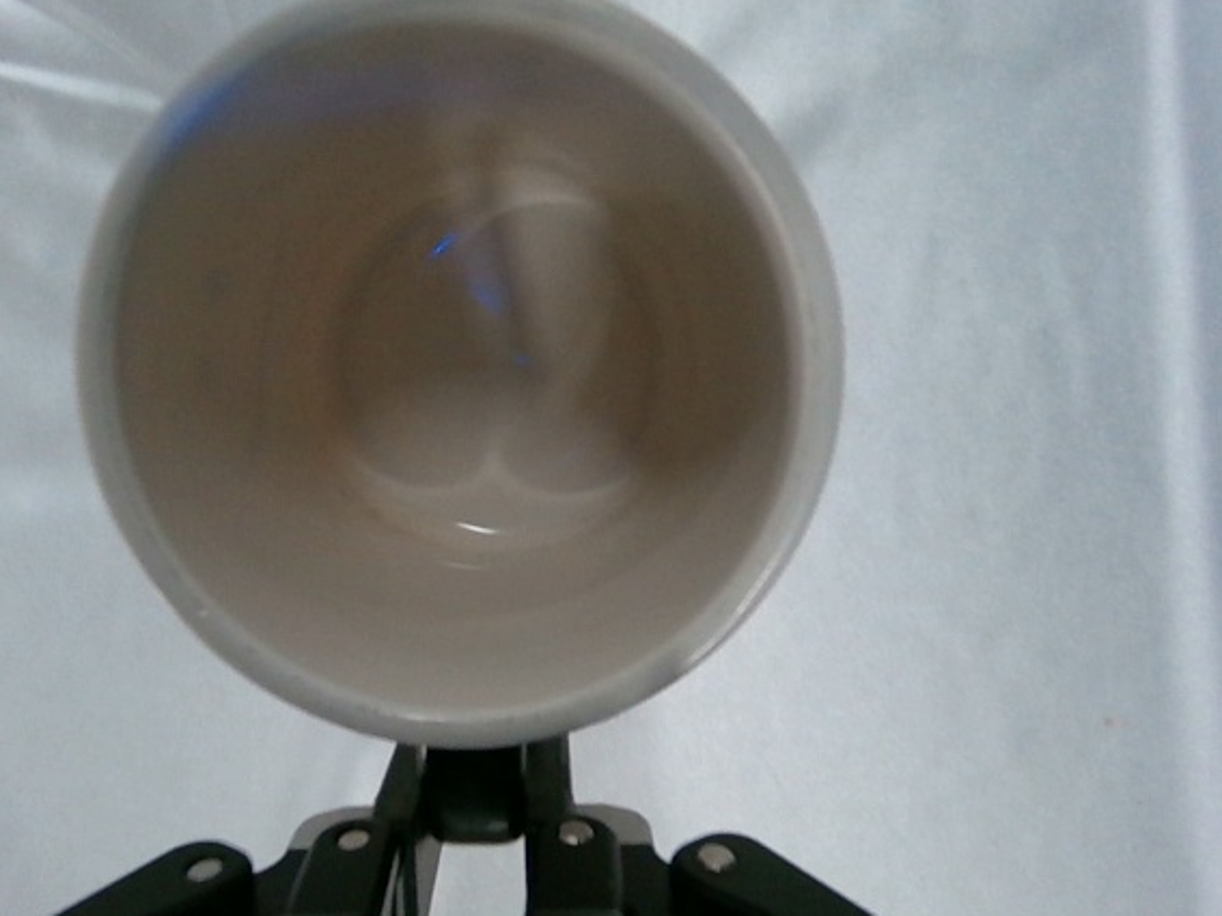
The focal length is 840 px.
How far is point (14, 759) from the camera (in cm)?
30.0
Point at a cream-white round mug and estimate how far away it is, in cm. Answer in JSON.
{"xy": [460, 320], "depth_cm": 18.6}
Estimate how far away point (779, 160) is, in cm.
25.0
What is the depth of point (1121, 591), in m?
0.291
